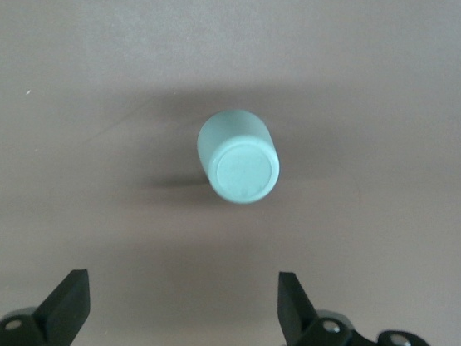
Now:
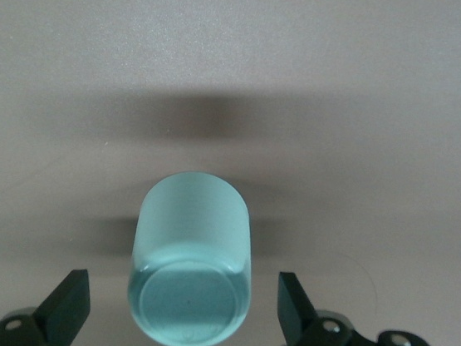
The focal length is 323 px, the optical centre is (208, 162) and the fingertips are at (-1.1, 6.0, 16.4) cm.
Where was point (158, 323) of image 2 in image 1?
[227, 185]
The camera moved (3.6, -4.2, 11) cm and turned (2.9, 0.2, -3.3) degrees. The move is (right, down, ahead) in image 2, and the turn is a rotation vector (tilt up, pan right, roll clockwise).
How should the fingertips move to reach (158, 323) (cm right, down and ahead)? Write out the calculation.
Match in image 1: (227, 185)
Lens distortion: small
Without the rotation = (227, 185) rotated by (-2.9, -0.2, 3.3) degrees = (224, 203)
Shift in y = 203 - 323 = -120 px
Pixels from centre = 203 - 162 = 41 px
Depth = (focal length * move down - pixels from centre * move ahead) / shift = (323 * (-4.2) - 41 * 11) / (-120) = (-1356.6 - 451) / (-120) = -1807.6 / (-120) = 15.1 cm
Right of the camera = (x - centre x) * depth / focal length = (158 - 208) * 15.1 / 323 = -2.3 cm
Down from the camera = (y - centre y) * depth / focal length = (323 - 162) * 15.1 / 323 = 7.5 cm
Offset = (right, down, depth) - fingertips = (-2.3, 7.5, 15.1) - (-1.1, 6.0, 16.4) = (-1.2, 1.5, -1.3) cm
If I closed now, would that point be between the fingertips? maybe
